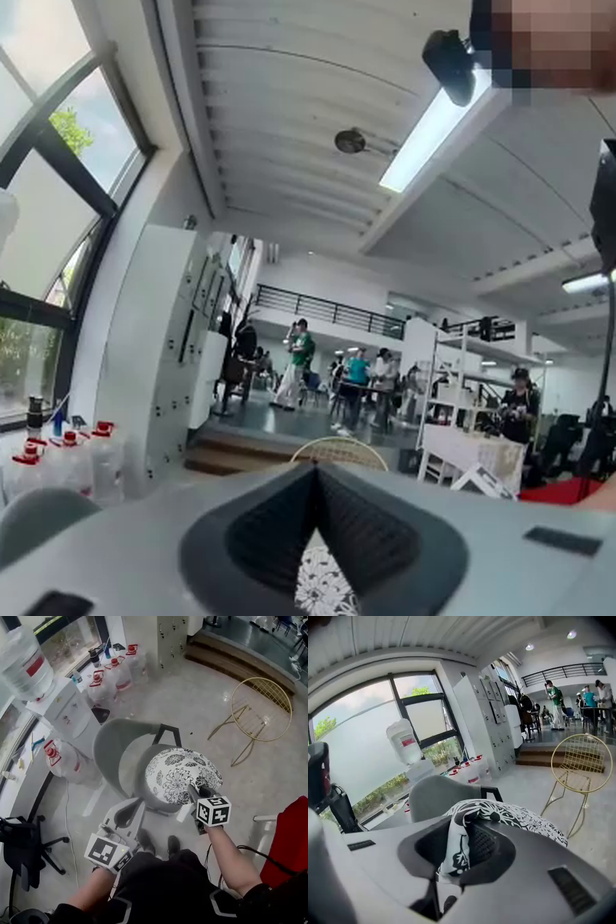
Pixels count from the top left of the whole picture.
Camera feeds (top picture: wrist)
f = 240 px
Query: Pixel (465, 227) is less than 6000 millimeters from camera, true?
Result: yep
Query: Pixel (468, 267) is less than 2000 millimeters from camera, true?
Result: nope
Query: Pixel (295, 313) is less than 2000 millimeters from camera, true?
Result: nope
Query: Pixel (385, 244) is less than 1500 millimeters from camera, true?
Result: nope
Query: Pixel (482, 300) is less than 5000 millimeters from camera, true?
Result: yep
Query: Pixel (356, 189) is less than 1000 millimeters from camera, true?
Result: nope
